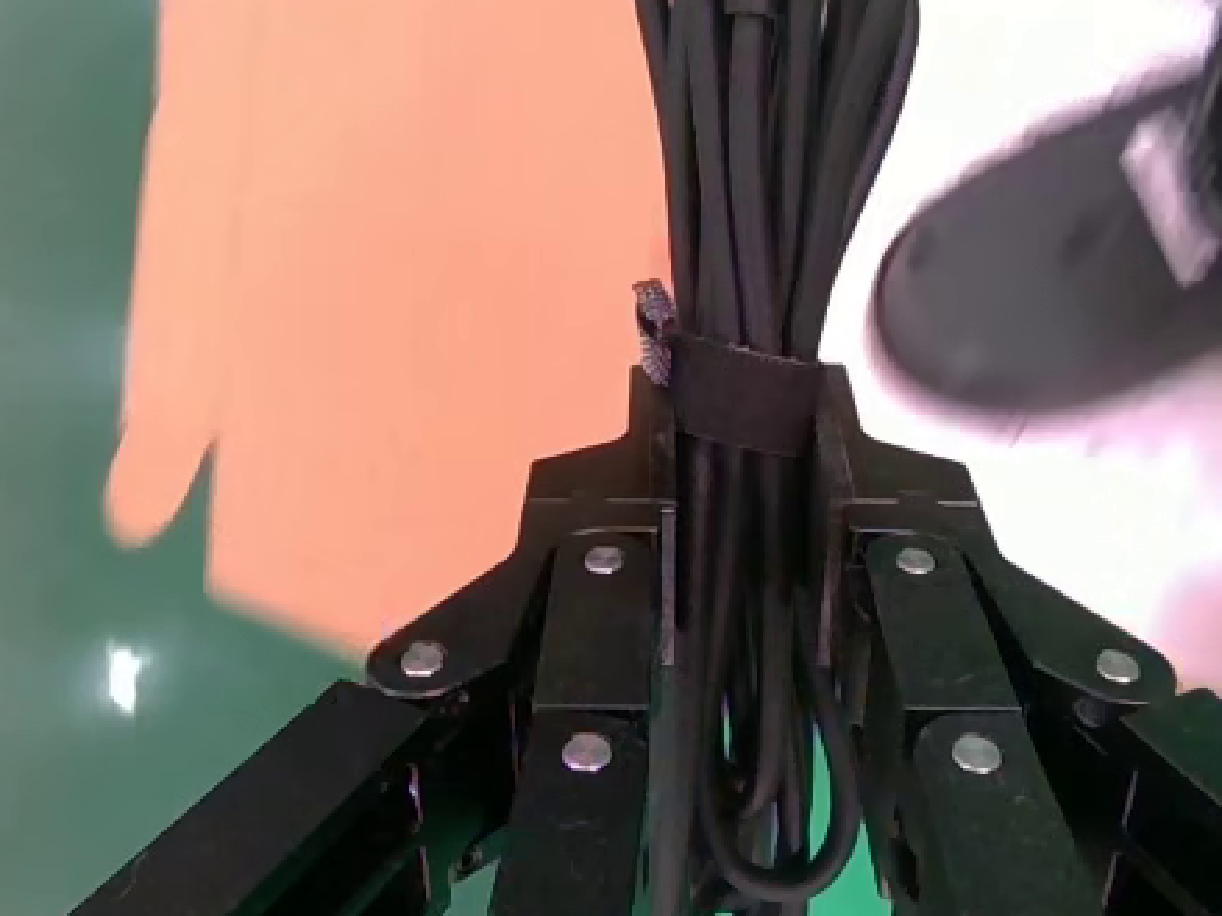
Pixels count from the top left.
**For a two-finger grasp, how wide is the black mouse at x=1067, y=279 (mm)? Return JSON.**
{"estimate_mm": 76}

